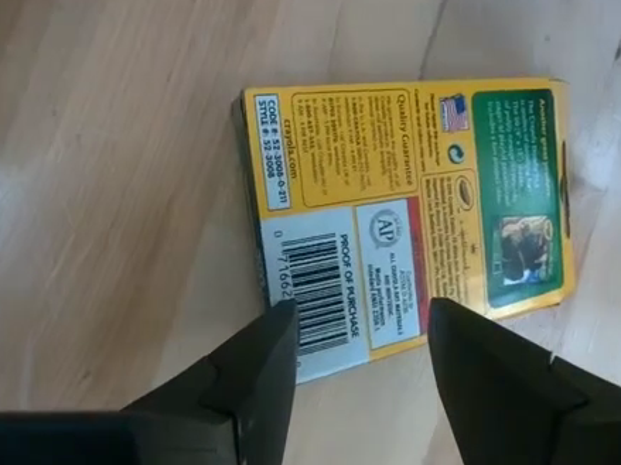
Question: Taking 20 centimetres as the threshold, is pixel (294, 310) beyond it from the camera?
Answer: no

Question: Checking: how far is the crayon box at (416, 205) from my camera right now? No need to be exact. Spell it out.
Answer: twelve centimetres

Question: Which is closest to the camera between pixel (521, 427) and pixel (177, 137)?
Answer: pixel (521, 427)

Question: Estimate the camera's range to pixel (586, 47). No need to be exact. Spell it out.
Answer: fifteen centimetres

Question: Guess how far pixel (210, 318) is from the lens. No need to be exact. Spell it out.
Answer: eleven centimetres

